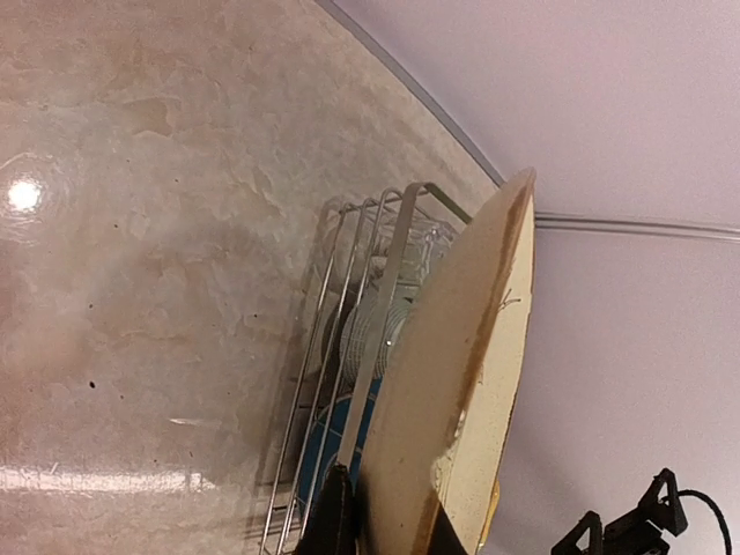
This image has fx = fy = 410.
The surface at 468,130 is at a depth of 61.7 centimetres.
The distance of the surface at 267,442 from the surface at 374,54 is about 42.6 centimetres.
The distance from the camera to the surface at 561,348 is 82.3 centimetres.
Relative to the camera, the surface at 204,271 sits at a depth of 29.8 centimetres.
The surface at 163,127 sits 25.6 centimetres from the camera.
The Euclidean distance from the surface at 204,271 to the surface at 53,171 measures 13.8 centimetres.
